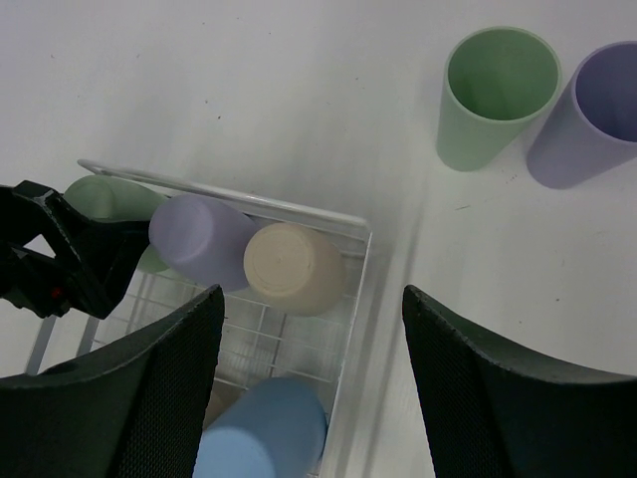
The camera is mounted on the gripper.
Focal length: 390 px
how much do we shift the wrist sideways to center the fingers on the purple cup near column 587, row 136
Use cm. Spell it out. twenty-one centimetres to the right
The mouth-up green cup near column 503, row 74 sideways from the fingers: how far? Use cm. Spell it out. seventeen centimetres to the right
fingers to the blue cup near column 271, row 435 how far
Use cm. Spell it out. thirteen centimetres
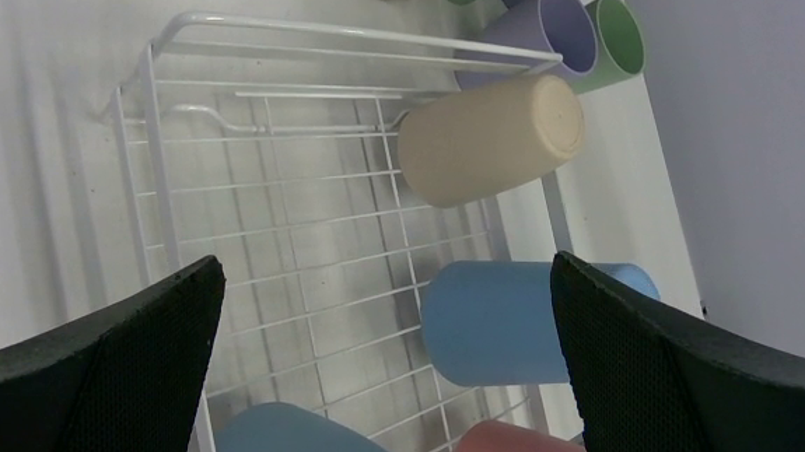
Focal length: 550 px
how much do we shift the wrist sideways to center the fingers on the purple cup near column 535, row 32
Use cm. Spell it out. eleven centimetres to the right
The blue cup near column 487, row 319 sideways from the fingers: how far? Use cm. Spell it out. six centimetres to the right
